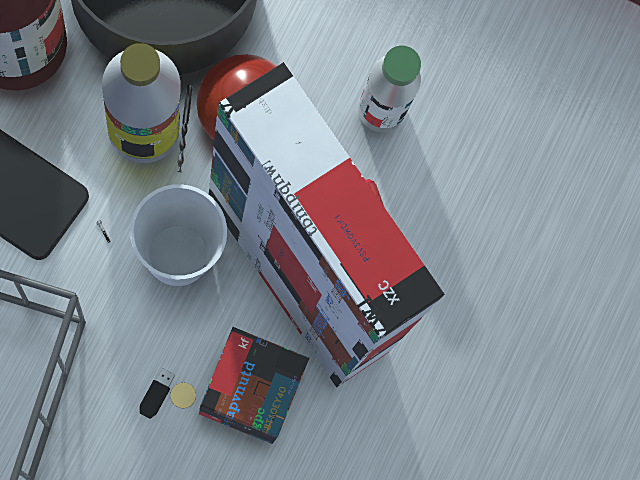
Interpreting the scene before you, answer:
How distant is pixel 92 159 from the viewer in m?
1.45

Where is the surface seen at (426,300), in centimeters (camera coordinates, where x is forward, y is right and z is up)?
(114.7, 7.2, -4.1)

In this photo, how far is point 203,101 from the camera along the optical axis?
1.41m

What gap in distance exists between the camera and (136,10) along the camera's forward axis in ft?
4.84

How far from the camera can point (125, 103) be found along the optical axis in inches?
51.56

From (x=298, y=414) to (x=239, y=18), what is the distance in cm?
33.5

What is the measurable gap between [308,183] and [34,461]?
15.47 inches

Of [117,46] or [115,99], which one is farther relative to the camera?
[117,46]

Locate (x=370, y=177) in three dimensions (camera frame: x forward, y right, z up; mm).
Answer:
(1469, 44, 54)

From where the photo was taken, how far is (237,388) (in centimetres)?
134.5

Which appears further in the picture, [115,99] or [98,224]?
[98,224]

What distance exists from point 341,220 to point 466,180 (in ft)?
1.13

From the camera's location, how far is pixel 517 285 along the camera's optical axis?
1461mm

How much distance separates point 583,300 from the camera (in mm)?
1464

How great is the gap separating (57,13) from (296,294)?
0.30 meters

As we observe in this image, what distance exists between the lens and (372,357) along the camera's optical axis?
1.33m

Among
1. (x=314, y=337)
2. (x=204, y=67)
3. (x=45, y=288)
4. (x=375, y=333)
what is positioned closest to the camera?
(x=375, y=333)
